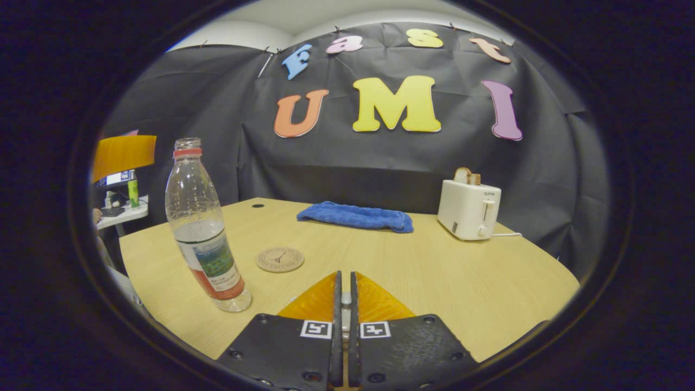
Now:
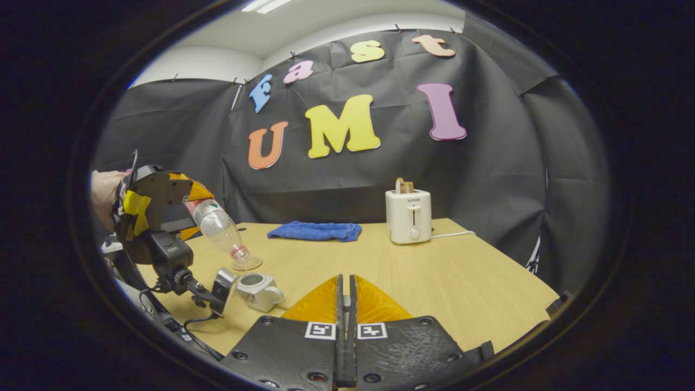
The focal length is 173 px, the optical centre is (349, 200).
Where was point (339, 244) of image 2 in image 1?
[393, 234]
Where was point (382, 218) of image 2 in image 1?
[432, 208]
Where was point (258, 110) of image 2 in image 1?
[292, 77]
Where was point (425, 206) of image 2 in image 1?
[497, 202]
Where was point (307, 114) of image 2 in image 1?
[356, 84]
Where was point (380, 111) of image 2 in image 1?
[442, 95]
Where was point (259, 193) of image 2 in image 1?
[283, 165]
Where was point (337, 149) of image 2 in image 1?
[390, 125]
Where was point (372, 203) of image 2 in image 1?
[422, 191]
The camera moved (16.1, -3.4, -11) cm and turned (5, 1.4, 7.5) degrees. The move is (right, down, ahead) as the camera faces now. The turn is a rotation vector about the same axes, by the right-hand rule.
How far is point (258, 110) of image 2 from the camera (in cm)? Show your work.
Same point in image 1: (292, 77)
Lens distortion: too large to triangulate
Depth ≈ 97.0 cm
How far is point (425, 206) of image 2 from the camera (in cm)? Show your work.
Same point in image 1: (497, 202)
Lens distortion: too large to triangulate
Depth ≈ 45.3 cm
